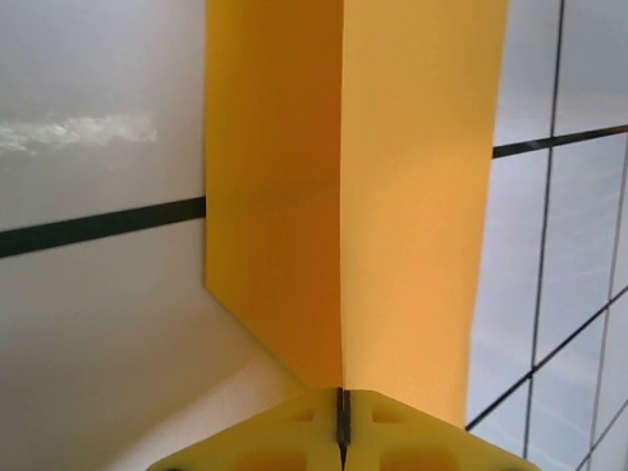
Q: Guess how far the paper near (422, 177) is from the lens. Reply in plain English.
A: The scene depth at the paper near (422, 177) is 135 mm.
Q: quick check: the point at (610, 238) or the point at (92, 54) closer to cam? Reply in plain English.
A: In the depth comparison of the point at (610, 238) and the point at (92, 54), the closer one is the point at (92, 54).
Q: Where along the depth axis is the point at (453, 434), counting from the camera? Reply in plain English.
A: The z-distance from the camera to the point at (453, 434) is 72 mm.
